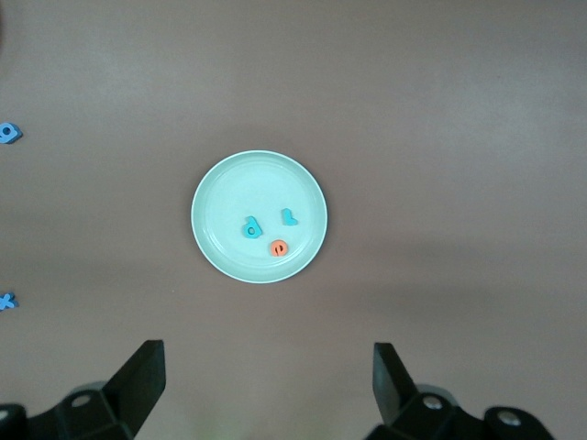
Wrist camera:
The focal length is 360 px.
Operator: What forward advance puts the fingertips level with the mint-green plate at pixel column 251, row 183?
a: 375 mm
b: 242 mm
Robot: a
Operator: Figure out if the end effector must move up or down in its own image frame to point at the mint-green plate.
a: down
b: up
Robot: b
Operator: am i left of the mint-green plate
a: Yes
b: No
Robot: b
